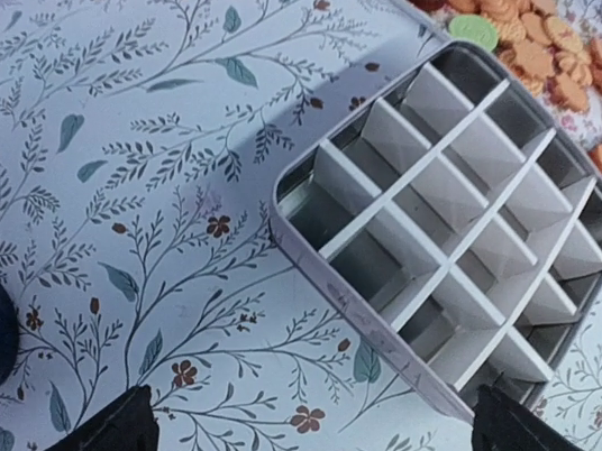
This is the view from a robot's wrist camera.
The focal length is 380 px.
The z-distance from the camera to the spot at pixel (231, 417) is 20.0cm.
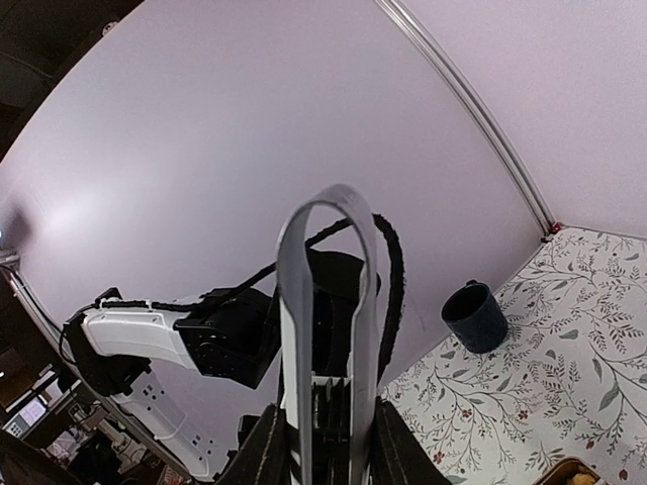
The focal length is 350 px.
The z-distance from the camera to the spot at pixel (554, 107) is 43.5cm.
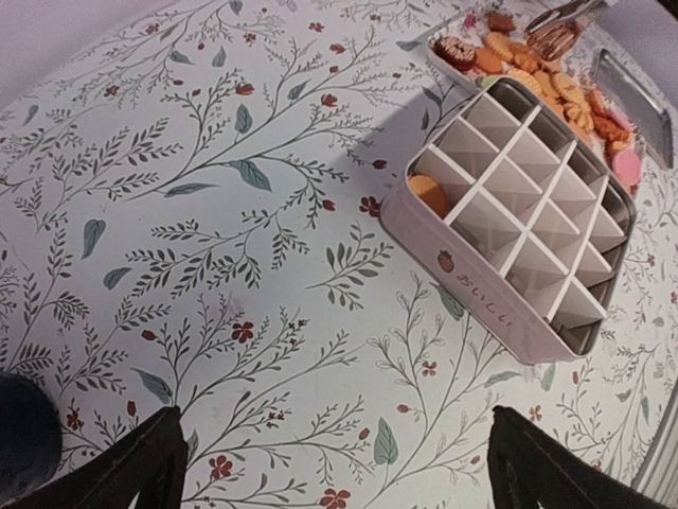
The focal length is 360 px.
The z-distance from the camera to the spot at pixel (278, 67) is 29.9cm.
